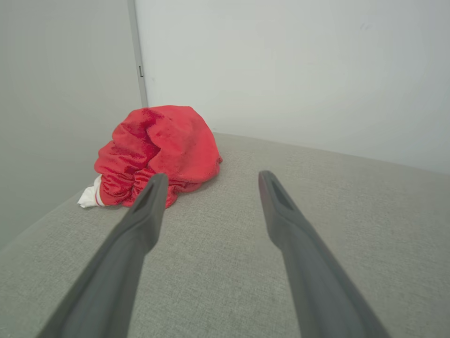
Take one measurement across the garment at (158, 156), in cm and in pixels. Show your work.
Real size ≈ 18.0 cm
Edges: (98, 156), (220, 156)
Size in the image = 220 − 98 = 122 px
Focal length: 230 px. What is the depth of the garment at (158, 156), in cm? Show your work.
Depth = focal length × real size / size in the image = 230 × 18.0 / 122 = 33.9 cm
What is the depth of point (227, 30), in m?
0.651
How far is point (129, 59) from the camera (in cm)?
74.1
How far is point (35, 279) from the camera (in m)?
0.232
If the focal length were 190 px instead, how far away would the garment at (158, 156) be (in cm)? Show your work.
Depth = focal length × real size / size in the image = 190 × 18.0 / 122 = 28.0 cm
